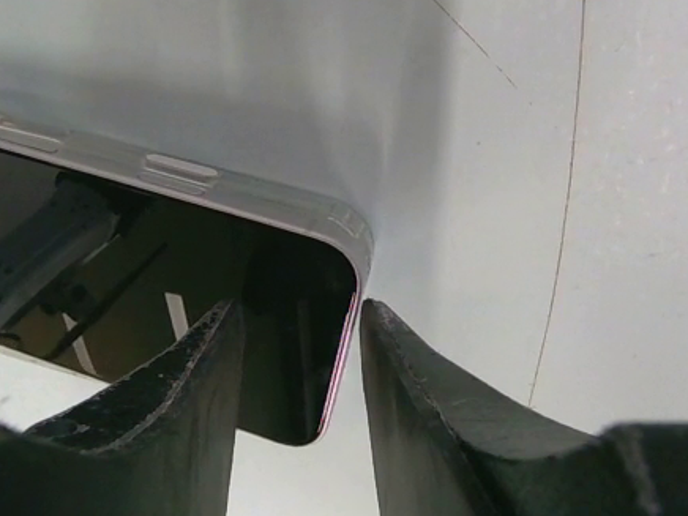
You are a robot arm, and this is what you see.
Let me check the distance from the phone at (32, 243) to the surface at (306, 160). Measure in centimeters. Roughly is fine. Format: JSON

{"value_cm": 8}

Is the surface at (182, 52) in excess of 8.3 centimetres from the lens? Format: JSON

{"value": true}

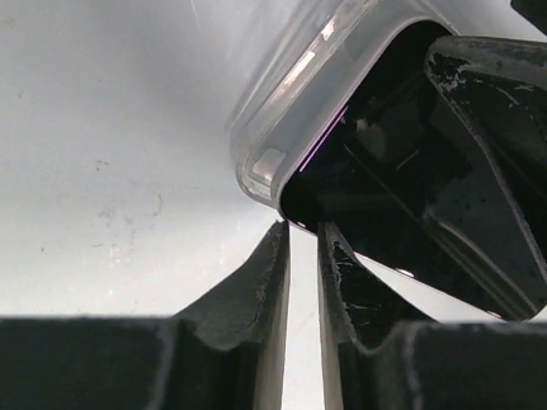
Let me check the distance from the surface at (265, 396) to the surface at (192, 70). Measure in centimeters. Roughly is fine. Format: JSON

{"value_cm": 8}

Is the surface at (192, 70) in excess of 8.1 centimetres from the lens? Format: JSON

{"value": true}

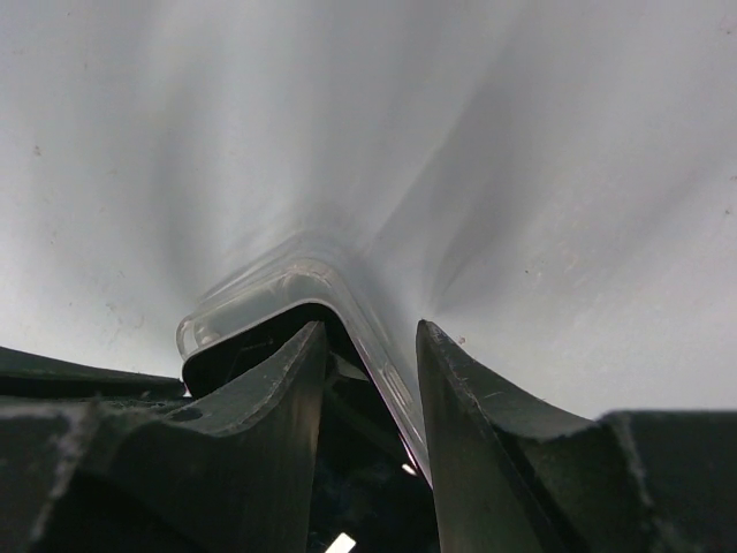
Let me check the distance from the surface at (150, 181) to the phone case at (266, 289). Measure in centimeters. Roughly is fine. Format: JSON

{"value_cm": 6}

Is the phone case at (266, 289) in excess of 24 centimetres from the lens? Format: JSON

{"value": false}

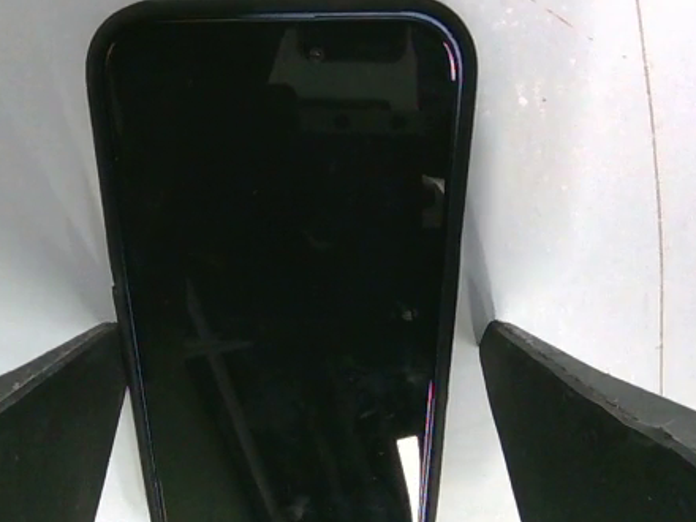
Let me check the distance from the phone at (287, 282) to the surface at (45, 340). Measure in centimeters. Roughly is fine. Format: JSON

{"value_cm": 7}

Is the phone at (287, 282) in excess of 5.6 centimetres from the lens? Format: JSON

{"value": true}

